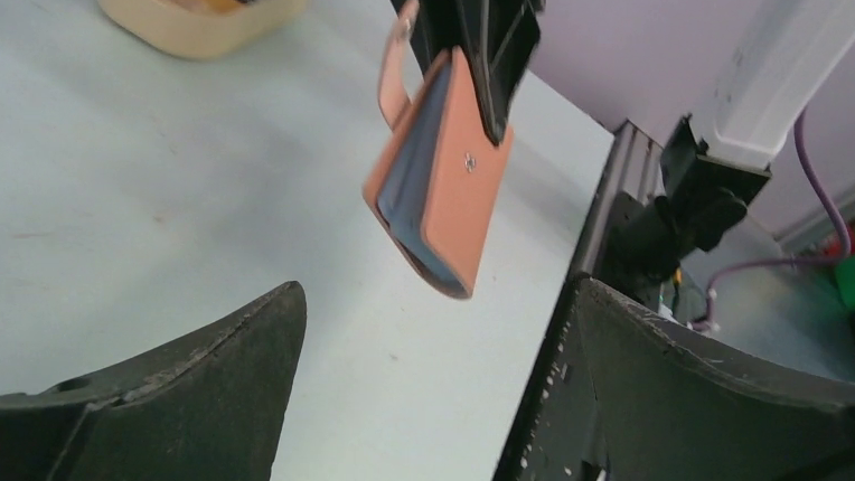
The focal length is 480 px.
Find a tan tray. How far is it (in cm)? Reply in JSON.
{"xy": [181, 13], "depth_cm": 33.3}
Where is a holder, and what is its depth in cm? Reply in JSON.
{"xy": [447, 175], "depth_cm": 20.6}
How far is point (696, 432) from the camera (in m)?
0.080
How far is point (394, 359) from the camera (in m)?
0.298
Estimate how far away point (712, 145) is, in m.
0.369
